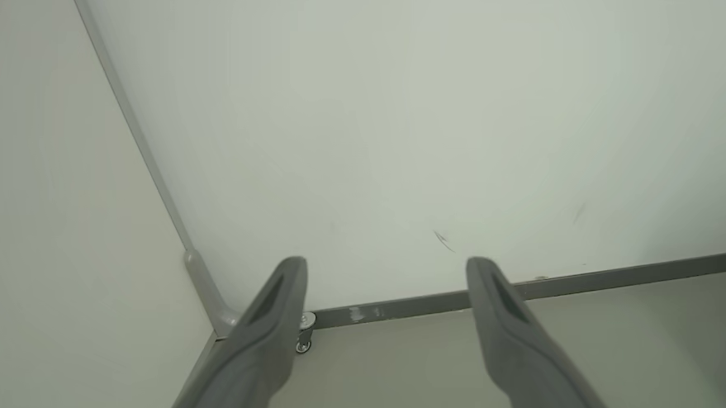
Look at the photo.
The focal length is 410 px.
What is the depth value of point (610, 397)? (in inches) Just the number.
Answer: 22.2
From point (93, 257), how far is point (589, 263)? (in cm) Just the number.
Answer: 81.9
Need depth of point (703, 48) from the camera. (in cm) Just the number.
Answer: 57.7
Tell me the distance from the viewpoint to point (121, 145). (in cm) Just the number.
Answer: 63.1
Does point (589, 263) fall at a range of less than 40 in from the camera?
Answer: Yes.
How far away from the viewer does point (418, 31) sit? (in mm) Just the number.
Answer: 599
